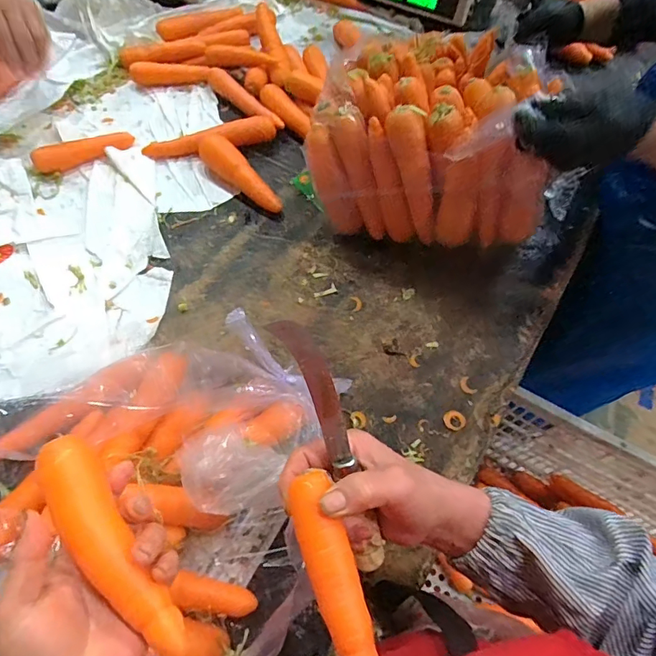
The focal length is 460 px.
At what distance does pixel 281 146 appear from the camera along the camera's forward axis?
0.73 metres

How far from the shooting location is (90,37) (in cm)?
81.1

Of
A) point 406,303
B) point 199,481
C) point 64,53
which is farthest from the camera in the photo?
point 64,53

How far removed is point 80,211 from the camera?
2.141ft

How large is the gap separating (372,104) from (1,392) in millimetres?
538

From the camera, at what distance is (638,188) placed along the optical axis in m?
0.63

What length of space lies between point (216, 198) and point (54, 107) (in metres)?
0.33

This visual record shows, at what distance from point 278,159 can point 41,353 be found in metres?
0.43

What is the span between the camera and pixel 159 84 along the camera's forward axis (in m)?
0.79

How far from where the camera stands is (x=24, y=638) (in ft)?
0.87

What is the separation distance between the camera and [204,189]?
689 mm

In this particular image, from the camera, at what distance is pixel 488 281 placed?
619 mm

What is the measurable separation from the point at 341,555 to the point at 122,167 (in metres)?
0.64

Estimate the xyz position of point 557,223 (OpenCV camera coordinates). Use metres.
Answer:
(0.334, -0.152, 0.671)

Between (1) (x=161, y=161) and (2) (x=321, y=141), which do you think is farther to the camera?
(1) (x=161, y=161)

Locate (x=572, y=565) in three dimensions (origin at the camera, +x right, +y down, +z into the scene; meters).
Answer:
(0.173, 0.168, 0.327)

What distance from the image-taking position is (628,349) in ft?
2.80

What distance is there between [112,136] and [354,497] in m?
0.67

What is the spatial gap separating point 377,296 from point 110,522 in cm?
40.9

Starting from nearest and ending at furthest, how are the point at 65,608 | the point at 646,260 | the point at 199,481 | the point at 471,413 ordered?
the point at 65,608 → the point at 199,481 → the point at 471,413 → the point at 646,260

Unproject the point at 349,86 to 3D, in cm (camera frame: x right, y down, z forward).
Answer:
(2.5, -27.7, 52.9)

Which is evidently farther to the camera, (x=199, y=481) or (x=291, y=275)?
(x=291, y=275)
